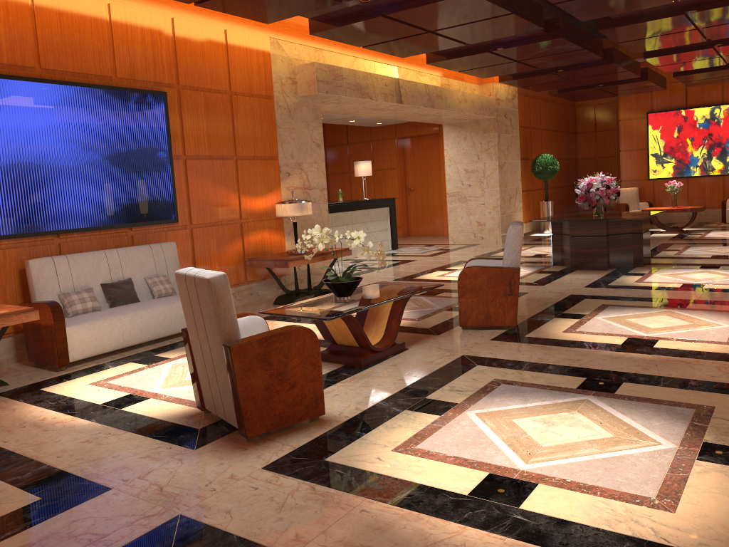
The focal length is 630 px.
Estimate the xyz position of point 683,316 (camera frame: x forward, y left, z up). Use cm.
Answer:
(586, -296, -63)

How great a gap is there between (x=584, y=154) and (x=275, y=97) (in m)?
13.5

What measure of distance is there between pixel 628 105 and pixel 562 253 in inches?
346

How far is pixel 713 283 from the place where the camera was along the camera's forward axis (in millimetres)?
7442

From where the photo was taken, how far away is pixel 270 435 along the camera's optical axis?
3609mm

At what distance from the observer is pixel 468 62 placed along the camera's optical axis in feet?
33.1

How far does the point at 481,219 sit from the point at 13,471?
11.9 meters

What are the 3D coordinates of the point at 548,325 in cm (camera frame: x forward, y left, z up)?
(587, -171, -71)

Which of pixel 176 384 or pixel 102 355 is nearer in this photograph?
pixel 176 384

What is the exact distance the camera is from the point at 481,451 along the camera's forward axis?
3.21m

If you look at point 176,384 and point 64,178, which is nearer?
point 176,384

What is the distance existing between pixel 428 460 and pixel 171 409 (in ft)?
6.26

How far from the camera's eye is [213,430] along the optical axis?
3.74 metres

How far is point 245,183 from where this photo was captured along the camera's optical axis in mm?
8043

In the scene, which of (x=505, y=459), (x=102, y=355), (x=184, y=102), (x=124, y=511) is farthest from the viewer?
(x=184, y=102)

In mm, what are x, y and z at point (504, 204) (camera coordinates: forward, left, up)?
(14102, -3127, 972)

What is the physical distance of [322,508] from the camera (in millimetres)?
2732

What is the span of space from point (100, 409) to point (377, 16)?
5052mm

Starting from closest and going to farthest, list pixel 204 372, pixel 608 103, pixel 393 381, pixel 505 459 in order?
1. pixel 505 459
2. pixel 204 372
3. pixel 393 381
4. pixel 608 103

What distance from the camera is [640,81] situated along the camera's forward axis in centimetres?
1356

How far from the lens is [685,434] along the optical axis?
3.26 metres

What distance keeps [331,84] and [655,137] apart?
1073 cm

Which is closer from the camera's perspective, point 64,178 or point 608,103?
point 64,178
